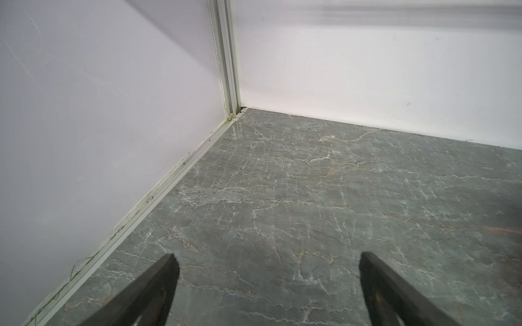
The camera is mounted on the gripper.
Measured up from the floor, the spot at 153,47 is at 0.158 m.
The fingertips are 0.108 m off the floor.
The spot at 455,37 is 0.152 m above the floor.
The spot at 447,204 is 0.000 m above the floor.
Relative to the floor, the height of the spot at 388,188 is 0.000 m.
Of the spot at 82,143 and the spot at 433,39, the spot at 433,39 is higher.
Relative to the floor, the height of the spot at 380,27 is 0.165 m.
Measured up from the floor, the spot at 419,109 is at 0.036 m.
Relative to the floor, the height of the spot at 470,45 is 0.142 m.
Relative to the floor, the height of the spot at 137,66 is 0.143 m.
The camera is 0.207 m above the floor.
